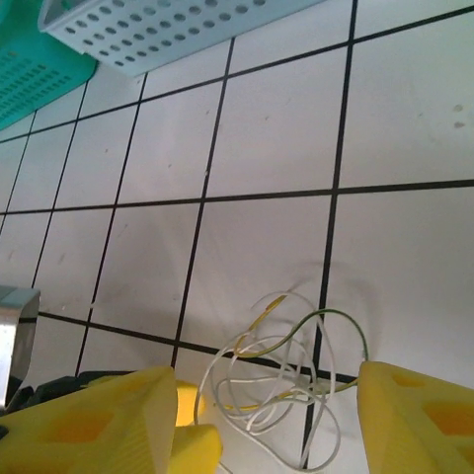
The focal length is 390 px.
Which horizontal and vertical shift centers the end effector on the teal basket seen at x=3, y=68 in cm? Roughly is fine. left 25 cm, up 6 cm
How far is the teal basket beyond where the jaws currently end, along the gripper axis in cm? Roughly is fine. approx. 34 cm
